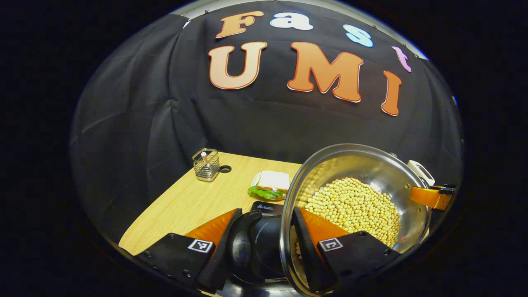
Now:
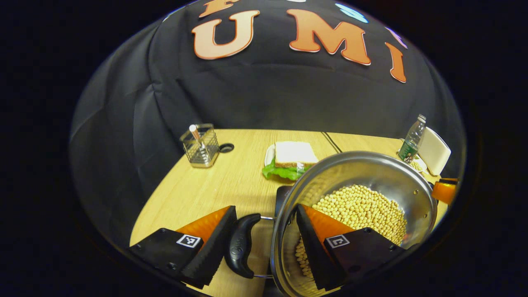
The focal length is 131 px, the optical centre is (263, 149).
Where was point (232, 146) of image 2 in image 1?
[229, 168]
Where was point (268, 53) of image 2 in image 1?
[270, 92]
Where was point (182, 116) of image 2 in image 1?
[193, 134]
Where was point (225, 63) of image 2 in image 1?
[233, 94]
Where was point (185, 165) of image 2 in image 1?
[191, 177]
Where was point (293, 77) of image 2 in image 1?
[287, 114]
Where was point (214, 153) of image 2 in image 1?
[215, 171]
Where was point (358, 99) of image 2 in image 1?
[345, 134]
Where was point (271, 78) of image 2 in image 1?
[269, 115]
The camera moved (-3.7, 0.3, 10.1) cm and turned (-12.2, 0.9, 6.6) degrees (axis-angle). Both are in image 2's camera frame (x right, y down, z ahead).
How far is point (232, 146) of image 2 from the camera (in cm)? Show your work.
Match in image 1: (229, 168)
Lens distortion: small
With the camera's turn undone = (229, 168) rotated by (12.2, -0.9, -6.6) degrees = (228, 144)
Disparity in x = 228 - 232 = -4 px, too small to triangulate
Depth ≈ 45.4 cm
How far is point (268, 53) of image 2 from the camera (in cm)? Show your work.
Match in image 1: (270, 92)
Lens distortion: too large to triangulate
Depth ≈ 34.4 cm
